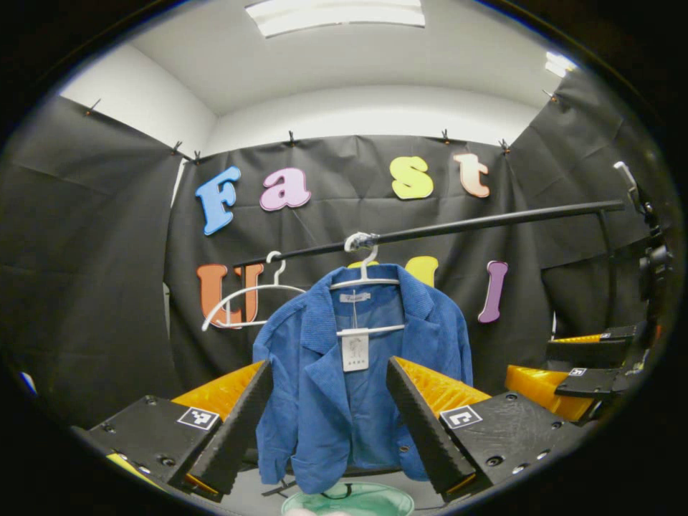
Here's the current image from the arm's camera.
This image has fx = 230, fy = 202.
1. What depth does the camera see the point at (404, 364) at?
0.136 metres
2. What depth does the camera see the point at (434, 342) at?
0.318 metres
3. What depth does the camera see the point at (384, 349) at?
0.355 metres
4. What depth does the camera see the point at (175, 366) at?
0.671 metres
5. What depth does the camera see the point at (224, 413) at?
0.069 metres
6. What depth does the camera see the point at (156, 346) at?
0.618 metres
